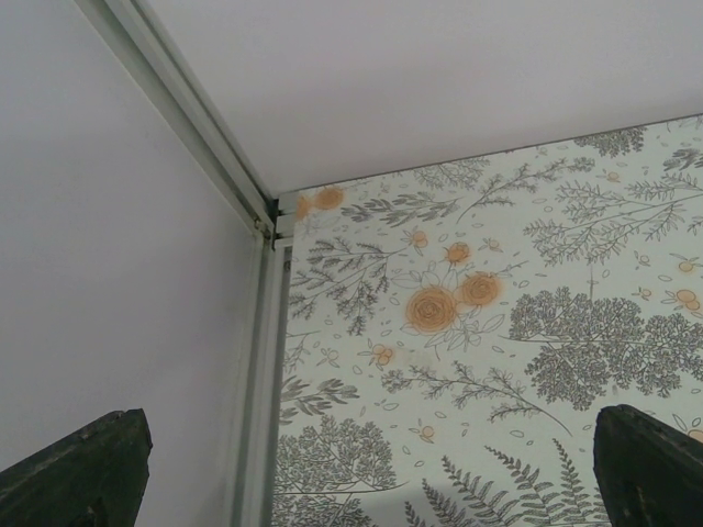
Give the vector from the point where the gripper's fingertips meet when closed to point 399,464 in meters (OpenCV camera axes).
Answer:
(0.029, 0.101, 0.222)

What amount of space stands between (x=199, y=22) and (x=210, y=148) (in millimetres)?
103

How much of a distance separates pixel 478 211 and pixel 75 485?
376mm

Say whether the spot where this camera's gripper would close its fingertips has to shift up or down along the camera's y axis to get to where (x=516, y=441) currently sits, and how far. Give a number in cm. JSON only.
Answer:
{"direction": "down", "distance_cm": 8.1}

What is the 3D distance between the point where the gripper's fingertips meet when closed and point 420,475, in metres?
0.243

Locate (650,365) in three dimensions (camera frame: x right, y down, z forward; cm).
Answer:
(19.6, 6.7, 30.6)

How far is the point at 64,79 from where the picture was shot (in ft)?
0.948

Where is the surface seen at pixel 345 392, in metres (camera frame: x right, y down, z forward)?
(-0.004, 0.096, 0.354)

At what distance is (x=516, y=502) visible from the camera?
11.29 inches

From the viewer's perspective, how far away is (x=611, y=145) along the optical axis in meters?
0.405

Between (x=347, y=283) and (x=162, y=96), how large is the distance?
0.210 meters

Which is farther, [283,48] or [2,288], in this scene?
[283,48]

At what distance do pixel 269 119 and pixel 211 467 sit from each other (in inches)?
11.68

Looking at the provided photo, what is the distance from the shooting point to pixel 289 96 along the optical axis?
1.334 ft

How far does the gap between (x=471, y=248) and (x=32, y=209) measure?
30.2cm

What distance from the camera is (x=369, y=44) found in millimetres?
366

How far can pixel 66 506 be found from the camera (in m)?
0.069

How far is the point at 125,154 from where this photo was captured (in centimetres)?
33.7

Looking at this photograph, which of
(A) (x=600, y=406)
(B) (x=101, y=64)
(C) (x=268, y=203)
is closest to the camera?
(A) (x=600, y=406)

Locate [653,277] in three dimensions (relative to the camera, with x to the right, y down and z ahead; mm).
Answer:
(217, 10, 336)

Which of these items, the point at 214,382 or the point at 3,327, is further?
the point at 214,382

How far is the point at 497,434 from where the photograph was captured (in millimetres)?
310

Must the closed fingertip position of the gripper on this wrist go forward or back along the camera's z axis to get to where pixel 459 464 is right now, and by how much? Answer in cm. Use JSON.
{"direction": "forward", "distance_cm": 21.2}

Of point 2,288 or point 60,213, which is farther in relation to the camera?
point 60,213

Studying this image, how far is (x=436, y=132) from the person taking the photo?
43.5cm

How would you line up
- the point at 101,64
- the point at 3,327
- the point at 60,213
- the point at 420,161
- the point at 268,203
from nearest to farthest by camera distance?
1. the point at 3,327
2. the point at 60,213
3. the point at 101,64
4. the point at 420,161
5. the point at 268,203

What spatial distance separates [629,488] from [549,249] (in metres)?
0.311
